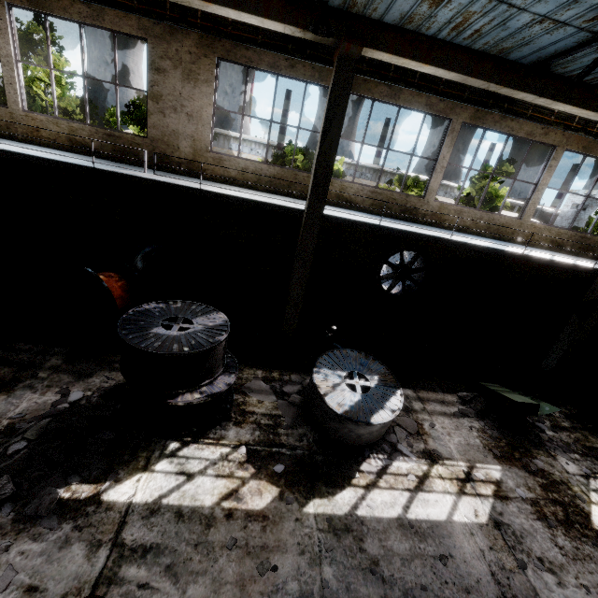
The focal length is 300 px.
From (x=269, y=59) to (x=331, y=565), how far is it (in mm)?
12220

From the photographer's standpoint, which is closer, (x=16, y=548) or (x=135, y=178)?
(x=16, y=548)

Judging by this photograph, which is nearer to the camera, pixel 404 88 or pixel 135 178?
pixel 135 178

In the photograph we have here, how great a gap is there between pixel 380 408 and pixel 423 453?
1.56m

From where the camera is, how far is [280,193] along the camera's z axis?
10711mm

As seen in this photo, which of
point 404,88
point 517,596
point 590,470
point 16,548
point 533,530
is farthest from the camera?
point 404,88

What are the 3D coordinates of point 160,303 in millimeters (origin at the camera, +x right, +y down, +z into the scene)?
(-3091, 94, 6660)

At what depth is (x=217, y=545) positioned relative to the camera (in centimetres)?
430

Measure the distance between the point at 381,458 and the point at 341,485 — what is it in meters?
1.19

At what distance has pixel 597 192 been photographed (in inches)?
1885

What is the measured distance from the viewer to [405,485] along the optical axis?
19.0 ft

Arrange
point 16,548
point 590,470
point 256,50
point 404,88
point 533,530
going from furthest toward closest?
1. point 404,88
2. point 256,50
3. point 590,470
4. point 533,530
5. point 16,548

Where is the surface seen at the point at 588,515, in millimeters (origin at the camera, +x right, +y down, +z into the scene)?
(5792, 4332, 5988)

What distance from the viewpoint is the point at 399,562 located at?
4.57m

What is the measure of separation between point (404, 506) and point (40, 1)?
50.1 ft

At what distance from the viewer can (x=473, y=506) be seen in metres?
5.65

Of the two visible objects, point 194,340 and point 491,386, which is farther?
point 491,386

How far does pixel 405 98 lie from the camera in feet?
32.0

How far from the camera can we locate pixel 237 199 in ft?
27.7

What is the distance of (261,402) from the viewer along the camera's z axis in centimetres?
700

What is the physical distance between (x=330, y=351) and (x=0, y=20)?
509 inches

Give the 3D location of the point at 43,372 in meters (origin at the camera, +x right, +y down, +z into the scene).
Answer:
(-5.57, 1.60, 6.52)

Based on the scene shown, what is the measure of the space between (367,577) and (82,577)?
12.3ft
